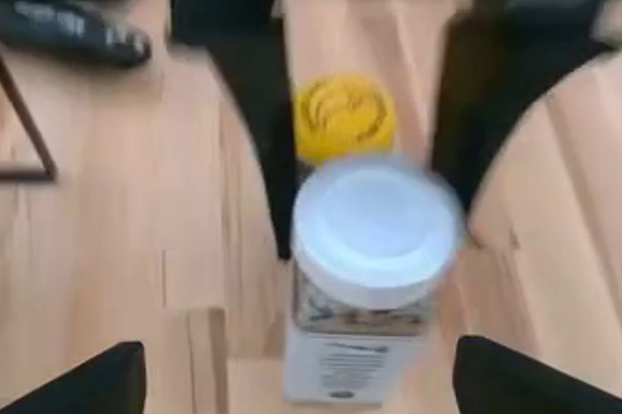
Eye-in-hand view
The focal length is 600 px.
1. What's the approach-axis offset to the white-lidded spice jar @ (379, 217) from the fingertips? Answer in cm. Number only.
6.1
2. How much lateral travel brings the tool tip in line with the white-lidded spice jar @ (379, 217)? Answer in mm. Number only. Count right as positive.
24
